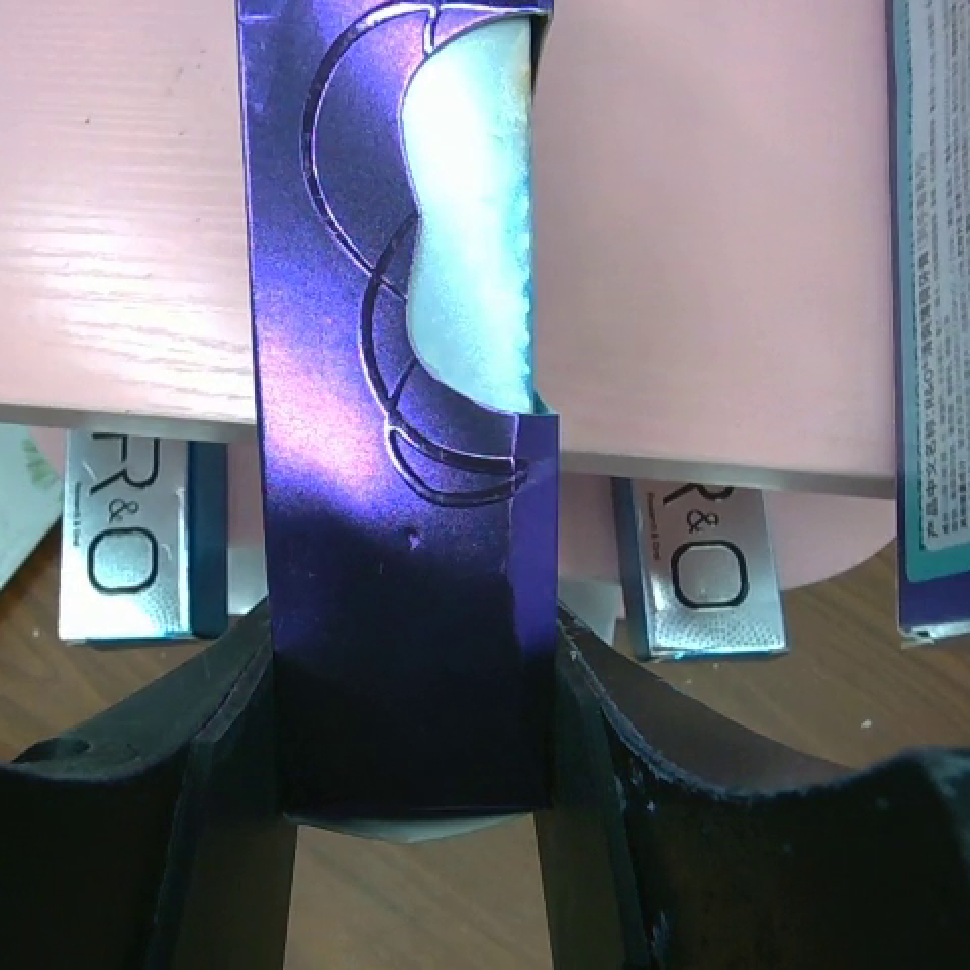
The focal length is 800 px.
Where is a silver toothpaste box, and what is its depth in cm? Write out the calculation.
Pixel: (698, 564)
Edges: (620, 574), (773, 559)
Size in pixels = √((773 - 620)² + (574 - 559)²) = 154 px
Physical size ≈ 5.2 cm
Distance from the camera = focal length × physical size / size in pixels = 800 × 5.2 / 154 = 27.0 cm
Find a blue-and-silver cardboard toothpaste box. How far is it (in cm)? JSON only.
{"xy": [966, 59], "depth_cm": 13.6}
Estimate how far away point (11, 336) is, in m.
0.16
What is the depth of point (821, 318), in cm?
15.6
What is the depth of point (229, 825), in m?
0.08
